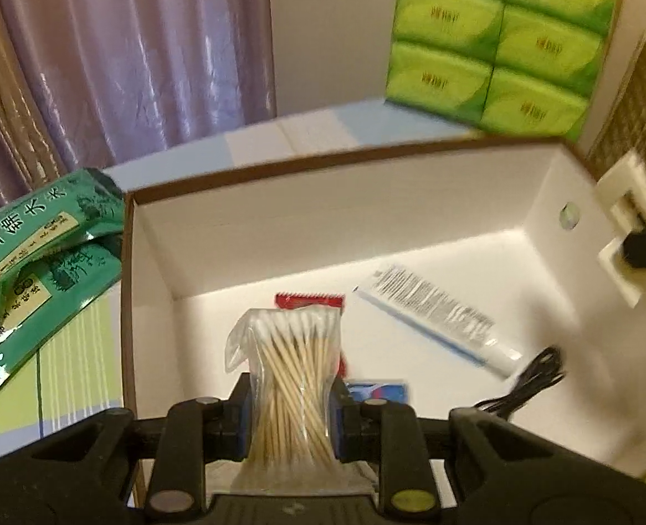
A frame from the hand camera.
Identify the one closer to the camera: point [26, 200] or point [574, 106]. Point [26, 200].
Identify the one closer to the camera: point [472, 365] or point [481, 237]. Point [472, 365].
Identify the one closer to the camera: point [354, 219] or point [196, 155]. Point [354, 219].
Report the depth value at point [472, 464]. About 7 cm.
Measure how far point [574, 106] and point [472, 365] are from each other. About 35 cm.
